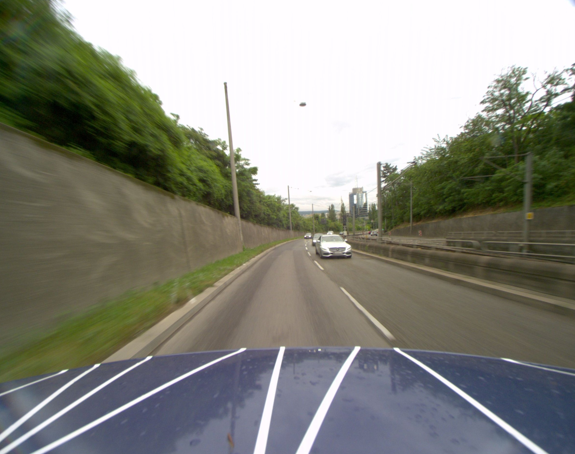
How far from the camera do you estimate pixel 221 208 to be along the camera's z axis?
18756 millimetres

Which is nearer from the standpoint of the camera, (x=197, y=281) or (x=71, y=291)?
(x=71, y=291)

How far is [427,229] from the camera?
133 ft

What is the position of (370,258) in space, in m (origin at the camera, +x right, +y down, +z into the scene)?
(4.78, 1.80, 12.80)

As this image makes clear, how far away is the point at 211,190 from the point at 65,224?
937 centimetres

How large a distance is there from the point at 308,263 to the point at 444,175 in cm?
3871

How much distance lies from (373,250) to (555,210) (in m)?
19.0

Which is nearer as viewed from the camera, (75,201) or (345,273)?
(75,201)

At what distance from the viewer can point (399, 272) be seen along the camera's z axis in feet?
29.9

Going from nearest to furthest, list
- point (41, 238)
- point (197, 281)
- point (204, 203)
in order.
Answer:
point (41, 238) < point (197, 281) < point (204, 203)

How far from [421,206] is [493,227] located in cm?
2065

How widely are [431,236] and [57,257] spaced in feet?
150

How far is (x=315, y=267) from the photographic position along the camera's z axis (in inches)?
423

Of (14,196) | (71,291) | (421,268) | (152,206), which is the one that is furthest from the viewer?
(421,268)

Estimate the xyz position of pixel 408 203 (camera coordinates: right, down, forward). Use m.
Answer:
(27.17, -5.12, 50.81)

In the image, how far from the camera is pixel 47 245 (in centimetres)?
316

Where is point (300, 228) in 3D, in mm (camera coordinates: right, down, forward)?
(3560, 432, 65231)

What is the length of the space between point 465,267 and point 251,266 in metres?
8.23

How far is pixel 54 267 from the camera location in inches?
126

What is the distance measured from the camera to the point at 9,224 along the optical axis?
276 centimetres

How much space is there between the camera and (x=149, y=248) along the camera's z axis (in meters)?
5.54

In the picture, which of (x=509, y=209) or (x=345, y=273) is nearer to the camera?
(x=345, y=273)

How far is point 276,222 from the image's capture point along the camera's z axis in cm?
4355
